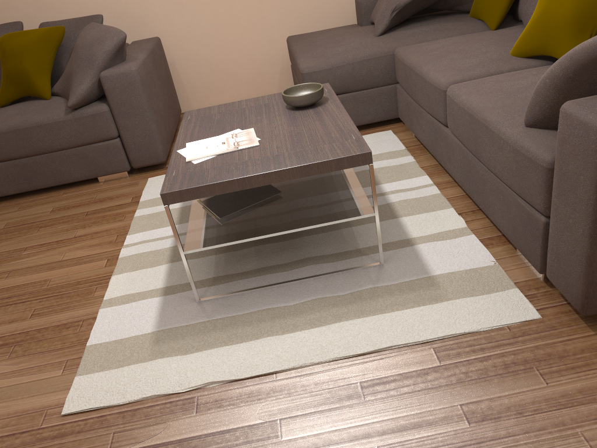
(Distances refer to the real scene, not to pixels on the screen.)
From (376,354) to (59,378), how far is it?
1.25 meters

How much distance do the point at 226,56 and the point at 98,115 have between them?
66.6 inches

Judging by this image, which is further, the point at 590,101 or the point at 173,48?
the point at 173,48

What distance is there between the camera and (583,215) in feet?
5.33

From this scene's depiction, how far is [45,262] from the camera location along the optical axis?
2901 millimetres

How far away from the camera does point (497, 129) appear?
2.12 m

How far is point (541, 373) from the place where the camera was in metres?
1.68

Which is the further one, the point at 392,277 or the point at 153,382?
the point at 392,277

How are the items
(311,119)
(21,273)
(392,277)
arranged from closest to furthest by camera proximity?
(392,277), (311,119), (21,273)

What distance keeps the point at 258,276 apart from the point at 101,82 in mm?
1952

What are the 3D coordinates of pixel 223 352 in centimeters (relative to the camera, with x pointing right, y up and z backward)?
(-29, -50, -201)

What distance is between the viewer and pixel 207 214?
2464 millimetres

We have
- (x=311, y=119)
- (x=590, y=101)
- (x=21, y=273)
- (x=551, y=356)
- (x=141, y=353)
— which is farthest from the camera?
(x=21, y=273)

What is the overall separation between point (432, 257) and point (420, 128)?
3.99 ft

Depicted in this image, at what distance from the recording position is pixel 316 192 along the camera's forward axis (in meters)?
2.47

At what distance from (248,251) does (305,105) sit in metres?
0.80

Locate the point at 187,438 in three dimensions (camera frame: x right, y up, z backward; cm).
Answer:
(-36, -70, -169)

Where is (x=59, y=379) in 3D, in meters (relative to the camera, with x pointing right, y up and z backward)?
(-0.95, -0.62, -2.05)

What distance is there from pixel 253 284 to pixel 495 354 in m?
1.08

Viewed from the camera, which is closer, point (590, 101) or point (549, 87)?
point (590, 101)

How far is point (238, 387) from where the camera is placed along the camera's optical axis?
1847 millimetres

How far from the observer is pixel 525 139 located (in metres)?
1.94

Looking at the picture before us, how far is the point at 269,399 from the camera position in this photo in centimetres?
177
